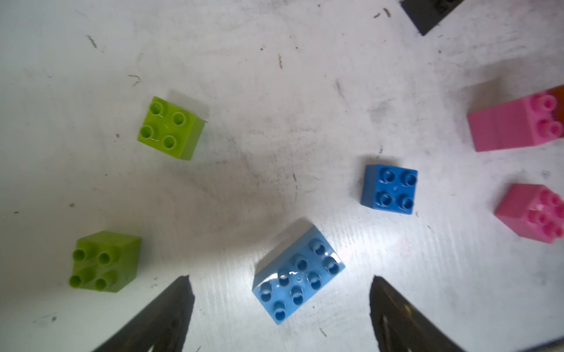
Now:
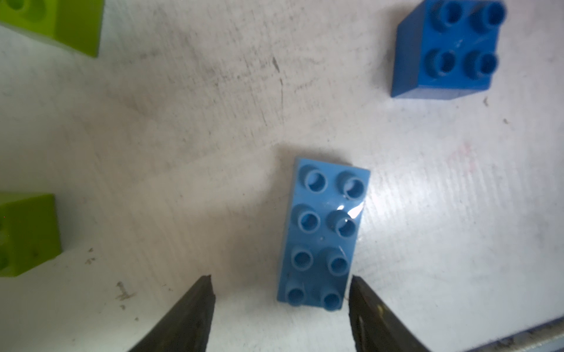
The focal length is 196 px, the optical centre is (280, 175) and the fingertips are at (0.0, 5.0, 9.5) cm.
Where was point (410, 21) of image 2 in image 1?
[371, 171]
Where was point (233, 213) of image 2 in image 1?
[255, 263]
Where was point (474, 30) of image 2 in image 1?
[402, 184]
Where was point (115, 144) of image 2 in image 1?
[189, 211]
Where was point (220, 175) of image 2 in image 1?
[251, 238]
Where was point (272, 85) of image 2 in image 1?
[291, 189]
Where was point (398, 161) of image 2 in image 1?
[363, 243]
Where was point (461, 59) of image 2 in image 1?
[396, 197]
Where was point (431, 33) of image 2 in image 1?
[380, 182]
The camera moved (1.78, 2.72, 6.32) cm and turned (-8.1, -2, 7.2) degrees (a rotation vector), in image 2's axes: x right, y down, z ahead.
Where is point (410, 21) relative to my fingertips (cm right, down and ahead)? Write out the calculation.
Same point in image 1: (371, 171)
Lens distortion: small
Corrected for the turn = (371, 171) rotated by (8.1, 2, -7.2) degrees = (378, 130)
Disparity in y = 130 - 21 = 109 px
Pixels from centre = 130 - 175 = -45 px
Depth = (focal length × move down - pixels from centre × move ahead) / disparity = (196 × 2.72 - (-45) × 6.32) / 109 = (533.12 - (-284.4)) / 109 = 817.52 / 109 = 7.5 cm
Right of the camera ≈ 5.0 cm
Down from the camera ≈ -5.5 cm
Offset = (right, down, depth) - fingertips = (5.0, -5.5, 7.5) - (0.0, 5.0, 9.5) = (5.0, -10.5, -2.0) cm
Between the fingers? no
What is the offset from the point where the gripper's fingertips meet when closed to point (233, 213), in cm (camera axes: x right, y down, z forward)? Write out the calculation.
Same point in image 1: (255, 263)
Lens distortion: small
Corrected for the turn = (255, 263) rotated by (8.1, 2, -7.2) degrees = (272, 233)
Disparity in x = 272 - 233 = 39 px
Pixels from centre = 272 - 280 = -8 px
Depth = (focal length × move right - pixels from centre × move ahead) / disparity = (196 × 1.78 - (-8) × 6.32) / 39 = (348.88 - (-50.56)) / 39 = 399.44 / 39 = 10.2 cm
Right of the camera ≈ -2.5 cm
Down from the camera ≈ 1.8 cm
Offset = (right, down, depth) - fingertips = (-2.5, 1.8, 10.2) - (0.0, 5.0, 9.5) = (-2.5, -3.2, 0.7) cm
Between the fingers? no
